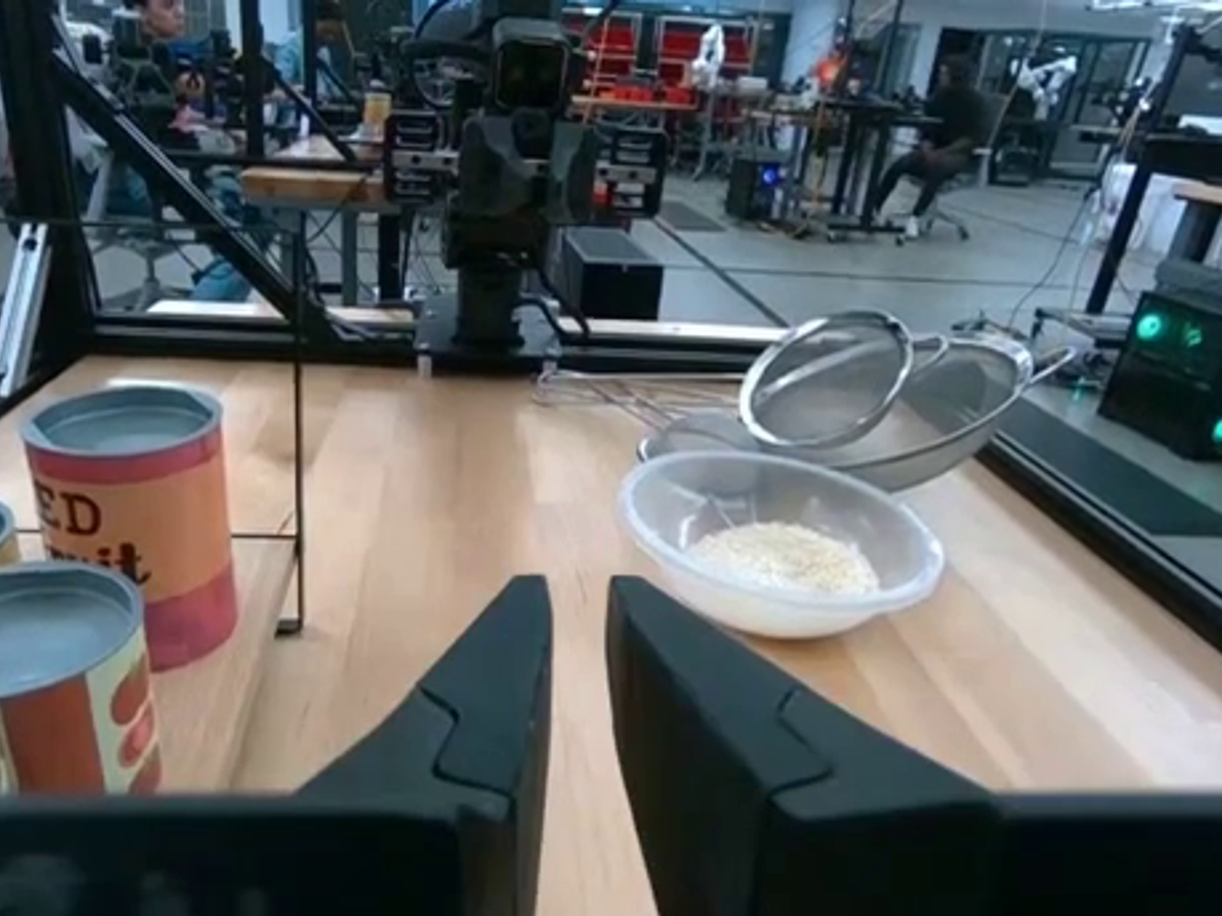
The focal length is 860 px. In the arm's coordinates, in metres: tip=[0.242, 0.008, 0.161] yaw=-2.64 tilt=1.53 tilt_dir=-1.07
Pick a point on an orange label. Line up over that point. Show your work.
Orange label: pixel (139, 528)
Spot straight below the gripper: below the picture
Gap right in the picture: about -0.126 m
Gap up in the picture: about 0.155 m
Picture right, in the arm's axes = (cos(yaw), sin(yaw)) = (cos(-2.64), sin(-2.64)) = (-0.877, -0.481)
Picture up, in the arm's axes = (-sin(yaw), cos(yaw)) = (0.481, -0.877)
Move = gap right * picture right + gap up * picture up = -0.126 * (-0.877, -0.481) + 0.155 * (0.481, -0.877) = (0.185, -0.075) m
Goal = tip + move = (0.242, 0.008) + (0.185, -0.075) = (0.427, -0.067) m
Distance to move = sqrt(0.185^2 + (-0.075)^2) = 0.200 m
Lined up to begin with (within 0.02 m)? 0.200 >= 0.02, so no
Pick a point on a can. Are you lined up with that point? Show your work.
Can: pixel (121, 443)
Spot straight below the gripper: below the picture
Gap right in the picture: about -0.140 m
Gap up in the picture: about 0.180 m
Picture right, in the arm's axes = (cos(yaw), sin(yaw)) = (cos(-2.64), sin(-2.64)) = (-0.877, -0.481)
Picture up, in the arm's axes = (-sin(yaw), cos(yaw)) = (0.481, -0.877)
Move = gap right * picture right + gap up * picture up = -0.140 * (-0.877, -0.481) + 0.180 * (0.481, -0.877) = (0.209, -0.091) m
Goal = tip + move = (0.242, 0.008) + (0.209, -0.091) = (0.451, -0.083) m
Distance to move = sqrt(0.209^2 + (-0.091)^2) = 0.228 m
Lined up (within 0.02 m)? 0.228 >= 0.02, so no
